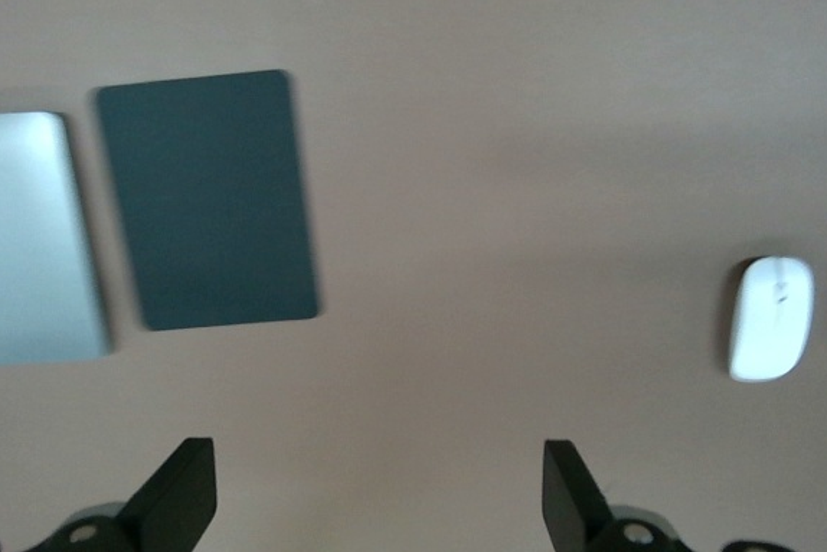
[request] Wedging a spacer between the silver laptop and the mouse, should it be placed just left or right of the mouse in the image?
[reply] left
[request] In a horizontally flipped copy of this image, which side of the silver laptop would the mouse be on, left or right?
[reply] left
